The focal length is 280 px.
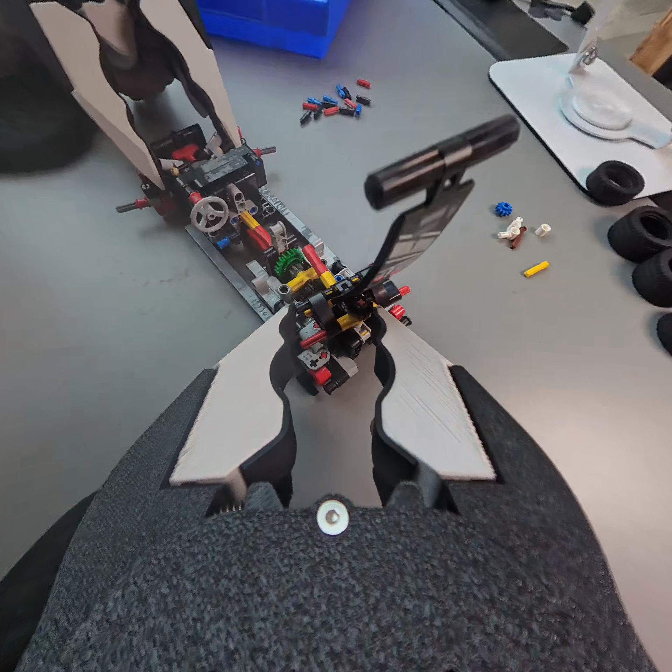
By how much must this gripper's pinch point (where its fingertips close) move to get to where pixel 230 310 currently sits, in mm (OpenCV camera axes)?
(-74, -3, 47)

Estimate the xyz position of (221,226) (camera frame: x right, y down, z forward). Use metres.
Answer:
(-0.074, -0.071, 0.184)

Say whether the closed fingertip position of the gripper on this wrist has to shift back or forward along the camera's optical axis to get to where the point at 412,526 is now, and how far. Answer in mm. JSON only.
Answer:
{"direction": "back", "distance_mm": 102}

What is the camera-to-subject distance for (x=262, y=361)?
0.314 feet

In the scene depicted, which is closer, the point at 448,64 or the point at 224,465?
the point at 224,465

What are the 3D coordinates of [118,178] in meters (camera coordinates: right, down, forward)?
(-0.182, -0.132, 0.236)

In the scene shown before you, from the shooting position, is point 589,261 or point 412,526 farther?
point 589,261

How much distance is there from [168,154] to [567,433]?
34.6 centimetres

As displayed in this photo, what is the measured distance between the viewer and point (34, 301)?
192mm

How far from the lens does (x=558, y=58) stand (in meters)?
0.349

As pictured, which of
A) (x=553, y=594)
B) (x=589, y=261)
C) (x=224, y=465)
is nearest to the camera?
(x=553, y=594)

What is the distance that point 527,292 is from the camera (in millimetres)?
223

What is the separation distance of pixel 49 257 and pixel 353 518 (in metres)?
0.276

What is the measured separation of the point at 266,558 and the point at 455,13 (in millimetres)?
605

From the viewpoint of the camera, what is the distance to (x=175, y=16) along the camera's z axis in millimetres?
180

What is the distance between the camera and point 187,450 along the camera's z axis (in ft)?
0.221

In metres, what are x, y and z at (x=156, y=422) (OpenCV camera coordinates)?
(-0.048, 0.023, 0.075)

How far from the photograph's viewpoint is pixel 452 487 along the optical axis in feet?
0.199

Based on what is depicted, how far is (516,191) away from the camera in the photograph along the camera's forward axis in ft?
0.865

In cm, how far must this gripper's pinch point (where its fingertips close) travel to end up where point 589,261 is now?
23.6

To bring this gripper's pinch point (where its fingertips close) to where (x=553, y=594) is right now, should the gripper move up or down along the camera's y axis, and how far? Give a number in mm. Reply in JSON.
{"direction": "down", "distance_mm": 54}

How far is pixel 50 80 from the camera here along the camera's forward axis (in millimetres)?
245

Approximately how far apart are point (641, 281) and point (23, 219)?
48.3 cm

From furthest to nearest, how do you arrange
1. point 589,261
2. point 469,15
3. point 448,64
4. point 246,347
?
point 469,15 > point 448,64 > point 589,261 > point 246,347

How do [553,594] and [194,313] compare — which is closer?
[553,594]

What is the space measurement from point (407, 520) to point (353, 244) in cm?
20.8

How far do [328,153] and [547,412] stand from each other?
279mm
